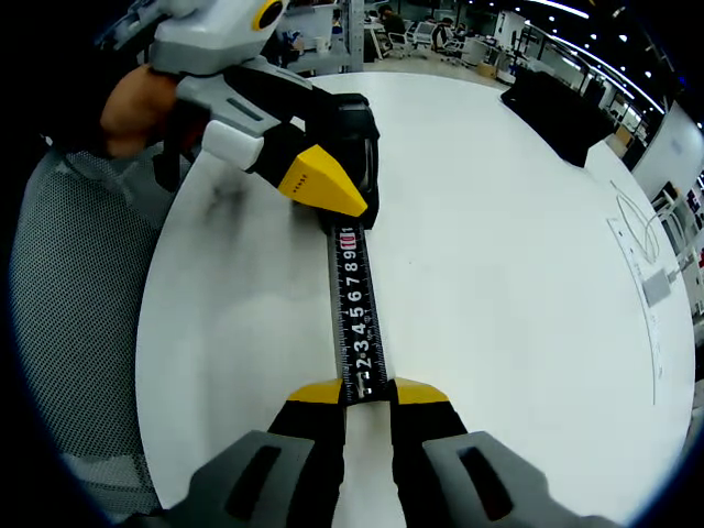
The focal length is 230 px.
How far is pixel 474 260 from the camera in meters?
0.16

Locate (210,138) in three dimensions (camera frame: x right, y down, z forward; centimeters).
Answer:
(-7.9, -6.9, 8.9)

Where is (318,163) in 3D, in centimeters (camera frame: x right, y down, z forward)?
(-2.2, -5.5, 11.1)

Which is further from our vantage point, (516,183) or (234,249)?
(516,183)

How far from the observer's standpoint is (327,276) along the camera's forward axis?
15.5 cm

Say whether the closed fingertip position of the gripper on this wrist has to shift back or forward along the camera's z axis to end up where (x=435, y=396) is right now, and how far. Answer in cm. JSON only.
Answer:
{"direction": "back", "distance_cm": 4.3}

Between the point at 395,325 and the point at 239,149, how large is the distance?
0.440 ft

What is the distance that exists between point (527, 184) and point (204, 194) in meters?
0.36

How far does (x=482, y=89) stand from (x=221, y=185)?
0.56 meters

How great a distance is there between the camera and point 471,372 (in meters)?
0.12

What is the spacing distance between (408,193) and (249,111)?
140 mm

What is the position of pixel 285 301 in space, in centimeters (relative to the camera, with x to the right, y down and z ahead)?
(-5.0, 2.1, 14.6)

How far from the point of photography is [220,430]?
4.11 inches

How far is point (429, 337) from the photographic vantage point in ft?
0.45

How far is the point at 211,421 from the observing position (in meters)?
0.11

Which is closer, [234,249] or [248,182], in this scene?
[234,249]

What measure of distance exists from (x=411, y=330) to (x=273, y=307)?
0.295ft

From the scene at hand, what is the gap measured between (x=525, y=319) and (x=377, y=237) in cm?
12.7

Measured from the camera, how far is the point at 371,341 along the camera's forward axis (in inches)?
4.72

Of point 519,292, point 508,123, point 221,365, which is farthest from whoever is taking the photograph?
point 508,123

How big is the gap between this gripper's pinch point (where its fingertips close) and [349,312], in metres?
0.04

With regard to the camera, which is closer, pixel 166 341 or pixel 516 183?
pixel 166 341

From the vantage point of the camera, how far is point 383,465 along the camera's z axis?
0.327ft

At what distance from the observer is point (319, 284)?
0.15 meters

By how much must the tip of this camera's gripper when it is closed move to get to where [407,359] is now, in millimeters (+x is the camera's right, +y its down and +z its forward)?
(23, -9, 4)

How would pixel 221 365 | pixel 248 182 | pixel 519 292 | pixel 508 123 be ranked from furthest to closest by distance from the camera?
pixel 508 123
pixel 248 182
pixel 519 292
pixel 221 365

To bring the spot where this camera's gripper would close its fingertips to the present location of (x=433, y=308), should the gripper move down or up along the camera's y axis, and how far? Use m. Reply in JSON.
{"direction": "up", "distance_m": 0.037}
